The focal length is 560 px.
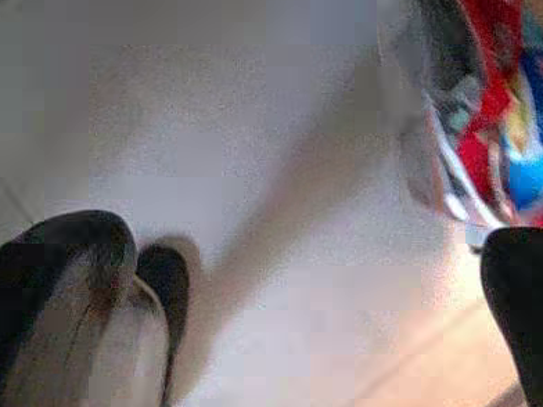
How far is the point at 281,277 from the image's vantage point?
2.130ft

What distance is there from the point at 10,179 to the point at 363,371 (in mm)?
453

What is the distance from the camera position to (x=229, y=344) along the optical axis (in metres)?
0.64

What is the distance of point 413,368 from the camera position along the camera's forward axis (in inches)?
26.56

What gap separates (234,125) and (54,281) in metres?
0.58

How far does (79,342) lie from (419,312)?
63.6 centimetres

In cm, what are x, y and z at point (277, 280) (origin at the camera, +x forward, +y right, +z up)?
(64.9, 0.7, -8.8)

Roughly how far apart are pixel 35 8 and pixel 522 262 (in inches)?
24.35

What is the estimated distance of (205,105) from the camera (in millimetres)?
632

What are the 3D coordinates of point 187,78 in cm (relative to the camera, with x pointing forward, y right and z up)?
(62.7, -9.4, 14.1)

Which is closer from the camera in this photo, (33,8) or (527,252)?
(527,252)

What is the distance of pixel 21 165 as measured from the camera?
59.9 centimetres

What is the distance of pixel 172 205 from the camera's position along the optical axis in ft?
2.08

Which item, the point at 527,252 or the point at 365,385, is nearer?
the point at 527,252

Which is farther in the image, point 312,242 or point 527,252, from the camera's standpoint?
point 312,242

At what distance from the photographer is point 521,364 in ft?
0.29

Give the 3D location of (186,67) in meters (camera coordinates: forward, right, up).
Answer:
(0.627, -0.096, 0.153)

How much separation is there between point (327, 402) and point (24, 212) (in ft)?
1.32

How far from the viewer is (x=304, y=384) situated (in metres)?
0.65

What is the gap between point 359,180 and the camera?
2.178 feet

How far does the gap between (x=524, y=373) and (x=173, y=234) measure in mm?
563
